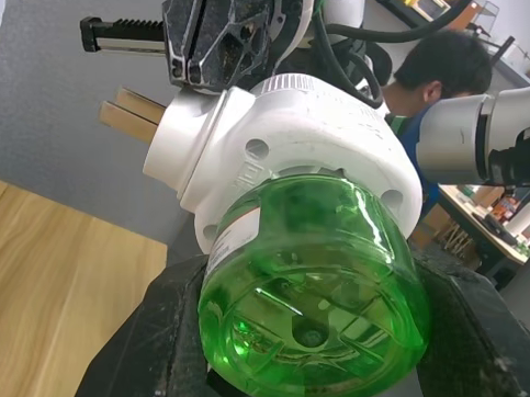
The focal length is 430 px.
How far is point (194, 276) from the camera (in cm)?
8.1
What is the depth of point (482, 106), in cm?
30.1
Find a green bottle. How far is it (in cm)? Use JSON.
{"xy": [313, 313], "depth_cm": 7.9}
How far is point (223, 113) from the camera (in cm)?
10.7
